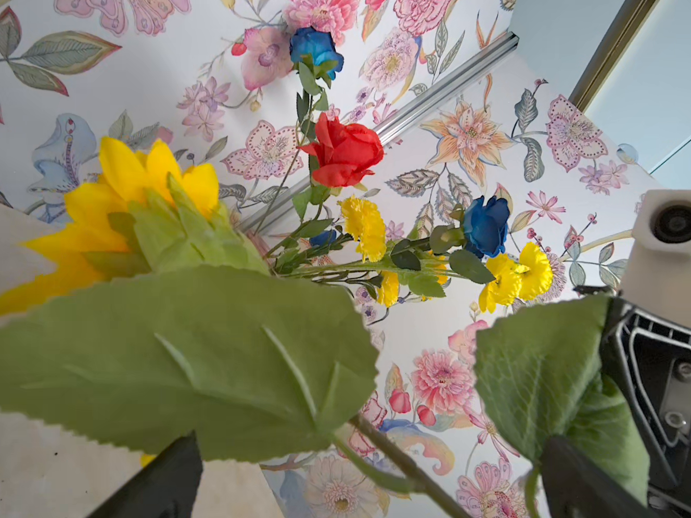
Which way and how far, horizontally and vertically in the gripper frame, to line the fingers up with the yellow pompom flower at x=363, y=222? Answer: Left 0.8 centimetres / down 5.3 centimetres.
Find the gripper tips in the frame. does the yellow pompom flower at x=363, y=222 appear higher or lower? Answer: Higher.
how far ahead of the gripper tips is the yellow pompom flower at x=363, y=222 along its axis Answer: 29.9 centimetres.
